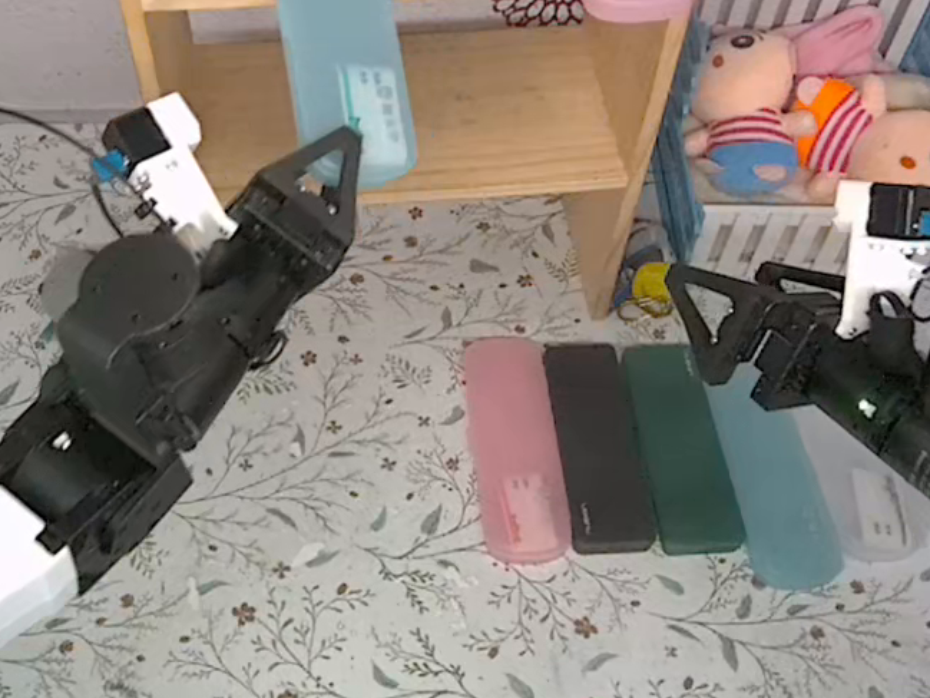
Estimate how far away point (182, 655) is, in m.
0.858
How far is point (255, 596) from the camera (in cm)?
88.8
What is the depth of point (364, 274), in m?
1.100
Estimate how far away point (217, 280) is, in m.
0.582
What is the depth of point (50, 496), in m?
0.510
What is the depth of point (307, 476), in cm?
96.0
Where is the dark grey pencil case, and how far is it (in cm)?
(609, 495), 93.2 cm
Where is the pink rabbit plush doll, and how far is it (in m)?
(748, 80), 1.070 m
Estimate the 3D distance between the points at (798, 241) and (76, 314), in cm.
78.5
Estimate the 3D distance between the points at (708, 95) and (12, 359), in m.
0.739
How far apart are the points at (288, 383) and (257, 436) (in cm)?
6.1
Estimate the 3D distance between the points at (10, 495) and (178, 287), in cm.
13.0
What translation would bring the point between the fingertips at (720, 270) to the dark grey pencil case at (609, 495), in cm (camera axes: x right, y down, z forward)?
-2.5, 20.8, 22.5
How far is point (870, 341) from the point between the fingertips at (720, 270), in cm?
11.8
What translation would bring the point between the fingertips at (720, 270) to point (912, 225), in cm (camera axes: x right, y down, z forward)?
6.9, -3.0, -11.7
